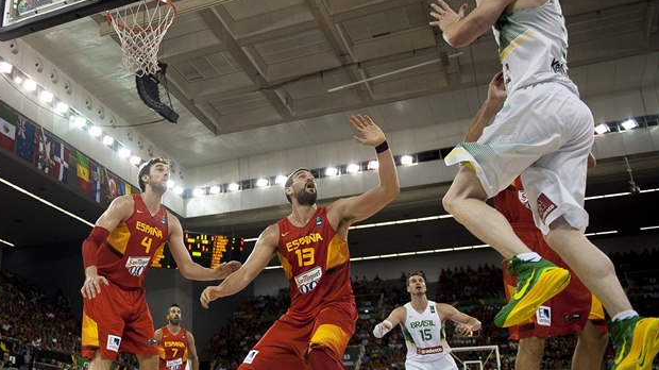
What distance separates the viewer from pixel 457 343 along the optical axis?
73.5 feet

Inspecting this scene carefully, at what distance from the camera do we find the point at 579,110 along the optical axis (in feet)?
9.86

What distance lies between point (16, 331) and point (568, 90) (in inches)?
771

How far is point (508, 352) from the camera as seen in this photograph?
846 inches

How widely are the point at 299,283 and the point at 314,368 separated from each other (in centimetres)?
90

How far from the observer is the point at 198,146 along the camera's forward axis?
77.6 feet

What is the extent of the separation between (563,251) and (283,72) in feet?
52.8

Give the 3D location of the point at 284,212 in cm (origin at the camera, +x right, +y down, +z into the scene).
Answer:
(-178, 107, 2357)

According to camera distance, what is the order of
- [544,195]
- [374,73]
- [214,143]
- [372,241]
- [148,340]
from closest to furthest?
[544,195] → [148,340] → [374,73] → [214,143] → [372,241]

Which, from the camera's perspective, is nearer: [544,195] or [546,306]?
[544,195]

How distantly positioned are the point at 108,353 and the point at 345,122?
1798 centimetres

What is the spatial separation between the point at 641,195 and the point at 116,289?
887 inches

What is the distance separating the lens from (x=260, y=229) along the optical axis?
25.6 m

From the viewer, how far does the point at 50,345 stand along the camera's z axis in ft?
63.9

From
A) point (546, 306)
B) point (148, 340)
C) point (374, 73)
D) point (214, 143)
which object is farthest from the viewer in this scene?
point (214, 143)

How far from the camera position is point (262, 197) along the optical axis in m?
24.3

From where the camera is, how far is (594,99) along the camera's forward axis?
21691mm

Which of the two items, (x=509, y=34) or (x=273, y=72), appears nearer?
(x=509, y=34)

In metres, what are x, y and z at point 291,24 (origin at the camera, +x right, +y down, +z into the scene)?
(-1.01, -4.30, 16.11)

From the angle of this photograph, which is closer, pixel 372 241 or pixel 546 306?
pixel 546 306

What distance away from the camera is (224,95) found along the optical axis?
19410 millimetres

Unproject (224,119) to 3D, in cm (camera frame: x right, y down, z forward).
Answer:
(-372, -232, 2131)

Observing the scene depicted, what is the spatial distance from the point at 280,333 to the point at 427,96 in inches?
676
